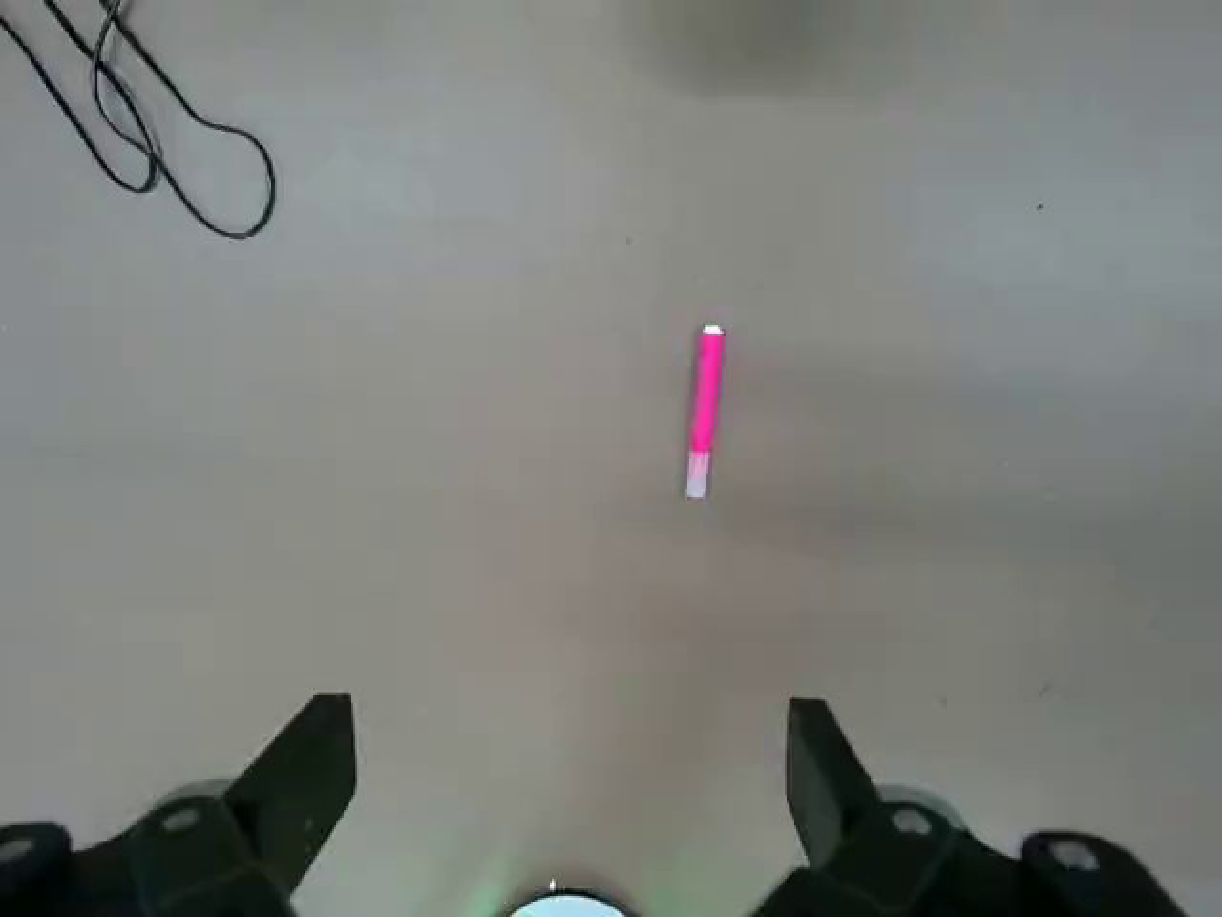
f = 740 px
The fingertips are 43 centimeters off the table.
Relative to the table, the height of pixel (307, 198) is 0 centimeters.
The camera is 57 centimeters above the table.
